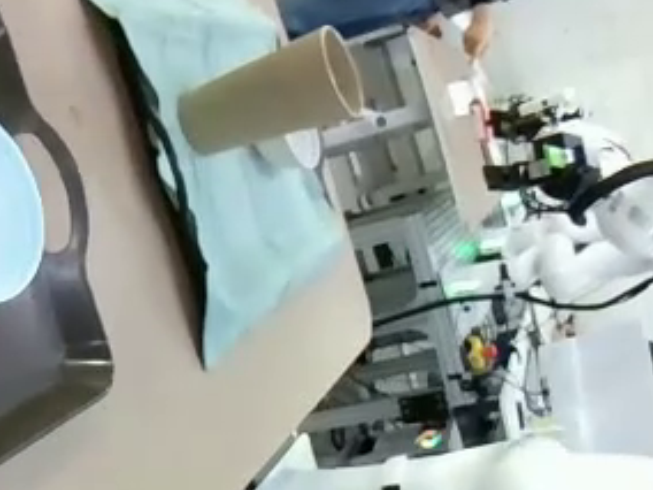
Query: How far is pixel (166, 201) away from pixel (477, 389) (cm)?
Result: 206.9 cm
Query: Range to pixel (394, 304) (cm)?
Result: 277.3 cm
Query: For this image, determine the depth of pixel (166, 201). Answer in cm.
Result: 72.6 cm
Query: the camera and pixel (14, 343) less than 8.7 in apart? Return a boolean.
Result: False
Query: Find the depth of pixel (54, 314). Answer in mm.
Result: 538 mm
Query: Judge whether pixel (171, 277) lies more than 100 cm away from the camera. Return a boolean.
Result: False
